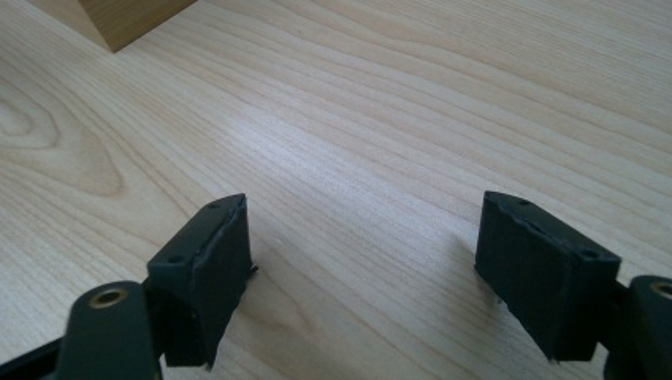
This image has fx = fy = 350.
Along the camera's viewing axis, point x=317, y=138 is 128 mm out.
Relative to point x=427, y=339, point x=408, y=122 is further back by 38 mm.
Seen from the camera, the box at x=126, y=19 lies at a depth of 148 mm.
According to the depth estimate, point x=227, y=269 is 74 mm from the camera.
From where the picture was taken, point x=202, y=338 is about 62 mm away.
